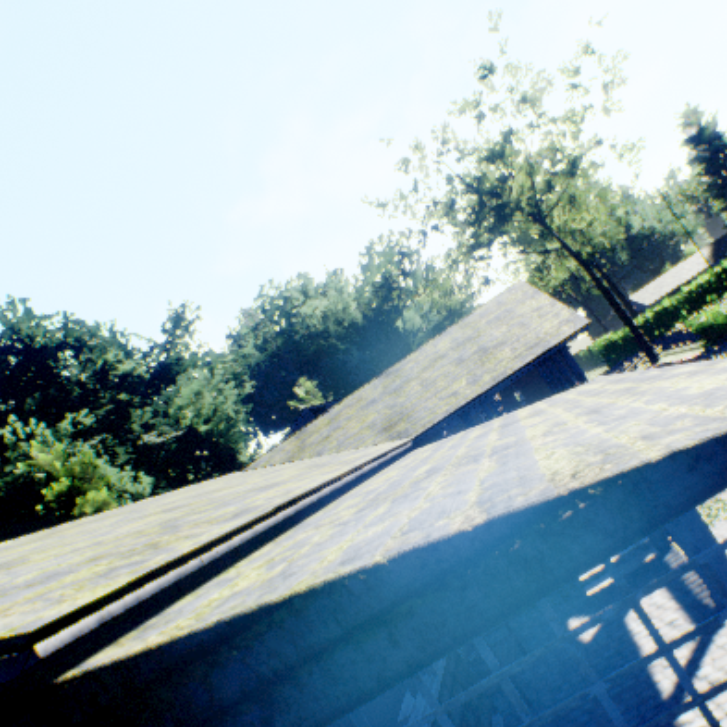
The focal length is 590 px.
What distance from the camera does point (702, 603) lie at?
7.99m

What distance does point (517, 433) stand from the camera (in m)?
5.63

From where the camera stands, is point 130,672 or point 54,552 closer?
point 130,672

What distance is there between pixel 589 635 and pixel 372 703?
424 centimetres

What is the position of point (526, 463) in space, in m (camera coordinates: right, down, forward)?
(0.95, 0.58, 3.30)

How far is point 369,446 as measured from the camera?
43.3 ft

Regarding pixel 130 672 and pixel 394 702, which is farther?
pixel 394 702

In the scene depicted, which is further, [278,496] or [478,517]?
[278,496]

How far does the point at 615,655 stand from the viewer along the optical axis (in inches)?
323

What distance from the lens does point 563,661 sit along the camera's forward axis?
9.04 meters

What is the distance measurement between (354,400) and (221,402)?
27.2m

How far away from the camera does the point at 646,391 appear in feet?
15.1

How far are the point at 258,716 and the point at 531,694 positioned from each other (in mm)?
7977

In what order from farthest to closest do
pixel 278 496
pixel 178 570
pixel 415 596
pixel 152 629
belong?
1. pixel 278 496
2. pixel 178 570
3. pixel 152 629
4. pixel 415 596

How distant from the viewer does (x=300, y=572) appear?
2.78 metres

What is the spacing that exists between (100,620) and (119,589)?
0.16m

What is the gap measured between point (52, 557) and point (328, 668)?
432cm

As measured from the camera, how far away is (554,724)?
757 cm

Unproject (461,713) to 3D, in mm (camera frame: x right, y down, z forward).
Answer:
(1079, 3834, 6094)

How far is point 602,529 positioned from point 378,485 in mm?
4330

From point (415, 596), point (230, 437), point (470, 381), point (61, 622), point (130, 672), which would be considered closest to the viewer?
point (415, 596)

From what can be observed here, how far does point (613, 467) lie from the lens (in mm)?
2189

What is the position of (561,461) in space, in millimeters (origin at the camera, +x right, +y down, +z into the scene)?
(999, 496, 2843)
